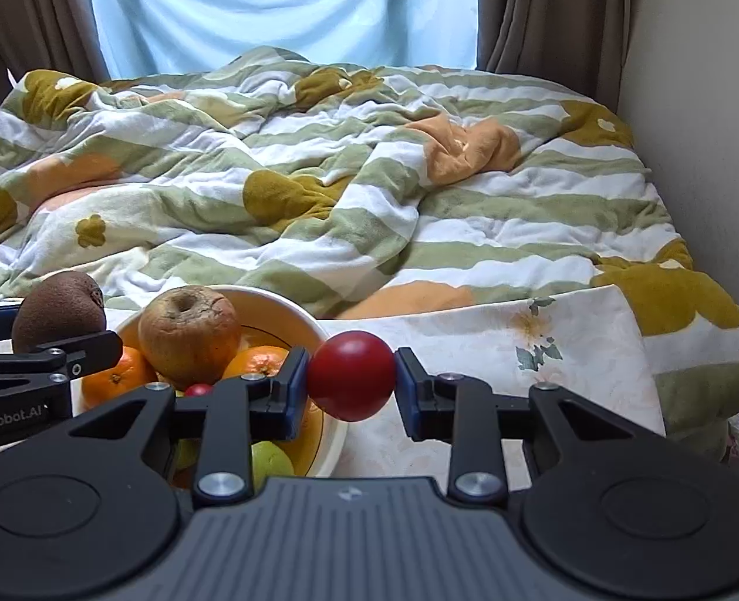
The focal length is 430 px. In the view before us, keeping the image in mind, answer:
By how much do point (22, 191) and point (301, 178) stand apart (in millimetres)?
639

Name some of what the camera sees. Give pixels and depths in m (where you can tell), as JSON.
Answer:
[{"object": "wall", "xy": [724, 128]}, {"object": "small red tomato", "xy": [351, 374], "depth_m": 0.129}, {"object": "floral cloth", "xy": [518, 352], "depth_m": 0.315}, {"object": "rumpled striped flower blanket", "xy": [312, 185], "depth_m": 0.698}, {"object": "small red fruit", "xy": [198, 389]}, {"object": "wrinkled brownish apple", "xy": [191, 332], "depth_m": 0.255}]

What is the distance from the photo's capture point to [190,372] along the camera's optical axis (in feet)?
0.849

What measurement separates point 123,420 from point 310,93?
1.011 meters

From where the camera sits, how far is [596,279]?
1.650 feet

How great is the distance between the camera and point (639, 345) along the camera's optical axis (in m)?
0.290

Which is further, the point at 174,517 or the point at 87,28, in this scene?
the point at 87,28

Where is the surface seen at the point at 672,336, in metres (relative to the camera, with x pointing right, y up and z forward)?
(0.345, -0.051, 0.411)

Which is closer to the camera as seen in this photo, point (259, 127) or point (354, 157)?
point (354, 157)

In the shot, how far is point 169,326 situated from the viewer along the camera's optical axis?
0.832 feet

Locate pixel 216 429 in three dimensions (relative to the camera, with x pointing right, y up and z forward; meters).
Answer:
(-0.028, -0.024, 0.075)

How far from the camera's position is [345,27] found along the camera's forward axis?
117.7 cm

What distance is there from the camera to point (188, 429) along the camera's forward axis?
0.293ft

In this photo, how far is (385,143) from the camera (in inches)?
28.74

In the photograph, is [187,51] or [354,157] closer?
[354,157]

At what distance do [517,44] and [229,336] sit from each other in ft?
3.898

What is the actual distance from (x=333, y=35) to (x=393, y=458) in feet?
4.339

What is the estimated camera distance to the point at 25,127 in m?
0.781
